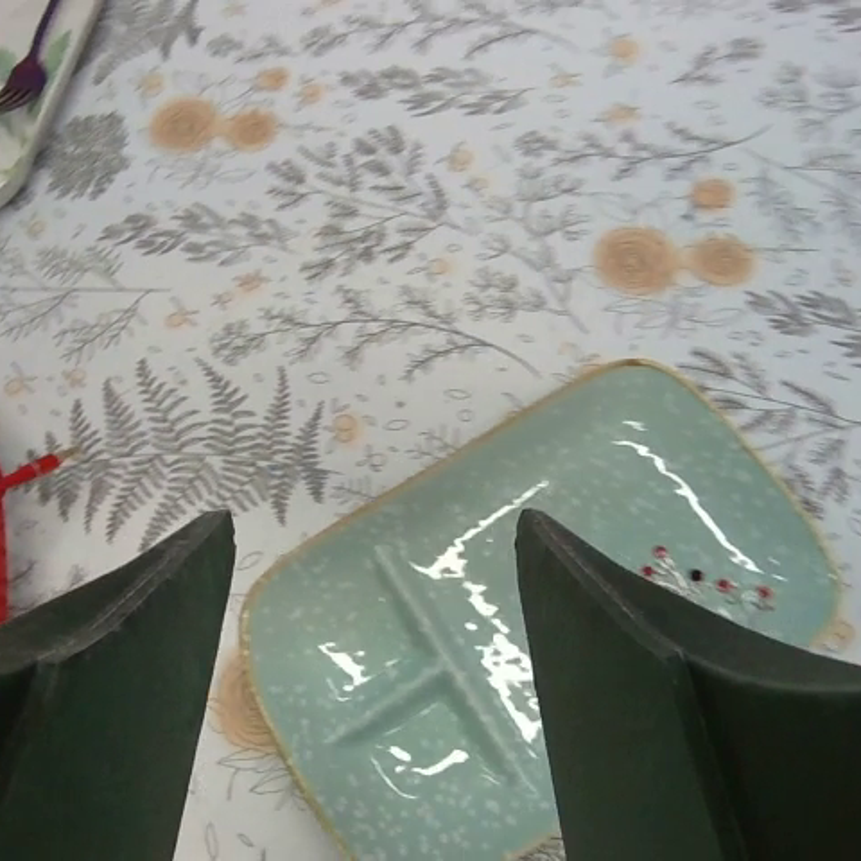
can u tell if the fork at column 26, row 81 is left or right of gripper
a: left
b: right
a
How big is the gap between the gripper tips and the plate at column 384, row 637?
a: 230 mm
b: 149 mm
b
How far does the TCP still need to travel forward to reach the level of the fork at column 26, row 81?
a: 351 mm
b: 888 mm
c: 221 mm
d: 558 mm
a
